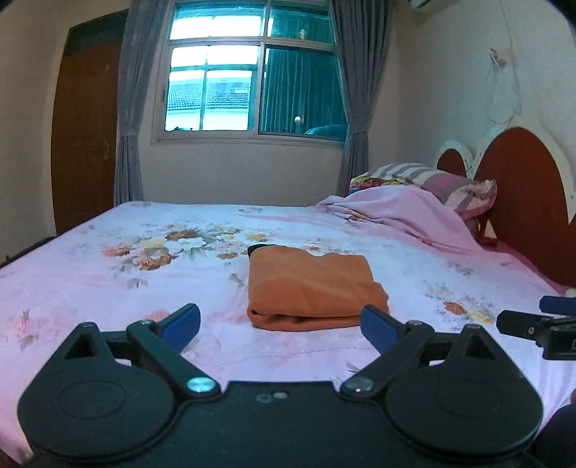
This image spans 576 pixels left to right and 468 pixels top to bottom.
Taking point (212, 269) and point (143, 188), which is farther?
point (143, 188)

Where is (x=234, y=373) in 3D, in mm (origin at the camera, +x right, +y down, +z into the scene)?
(-62, 172, 321)

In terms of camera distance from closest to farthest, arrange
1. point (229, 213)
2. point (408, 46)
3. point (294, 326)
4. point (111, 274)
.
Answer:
1. point (294, 326)
2. point (111, 274)
3. point (229, 213)
4. point (408, 46)

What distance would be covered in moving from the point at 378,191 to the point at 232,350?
0.95 meters

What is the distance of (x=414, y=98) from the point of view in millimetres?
1670

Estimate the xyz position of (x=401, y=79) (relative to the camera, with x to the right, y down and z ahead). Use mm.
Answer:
(1025, -1404, 1795)

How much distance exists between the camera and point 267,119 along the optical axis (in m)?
2.05

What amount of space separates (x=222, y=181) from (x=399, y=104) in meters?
1.64

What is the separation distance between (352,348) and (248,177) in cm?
182.6

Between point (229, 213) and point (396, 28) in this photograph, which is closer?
point (229, 213)

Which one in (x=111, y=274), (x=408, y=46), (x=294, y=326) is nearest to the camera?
(x=294, y=326)

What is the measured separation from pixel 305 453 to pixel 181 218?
3.700 feet

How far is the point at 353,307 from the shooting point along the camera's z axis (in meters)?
0.43

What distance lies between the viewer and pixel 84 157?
5.892 feet

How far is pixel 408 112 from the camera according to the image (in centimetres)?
178.2

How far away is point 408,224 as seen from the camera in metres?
0.94

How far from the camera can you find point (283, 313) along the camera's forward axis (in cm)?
42.3

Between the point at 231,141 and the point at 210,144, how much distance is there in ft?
0.54

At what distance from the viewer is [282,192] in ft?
6.87

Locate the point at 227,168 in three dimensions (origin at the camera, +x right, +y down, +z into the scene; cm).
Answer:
(-42.4, -58.8, 200.5)

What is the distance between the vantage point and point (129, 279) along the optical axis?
1.764ft

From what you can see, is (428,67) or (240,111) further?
(240,111)

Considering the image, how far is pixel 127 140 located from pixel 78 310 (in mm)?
1827
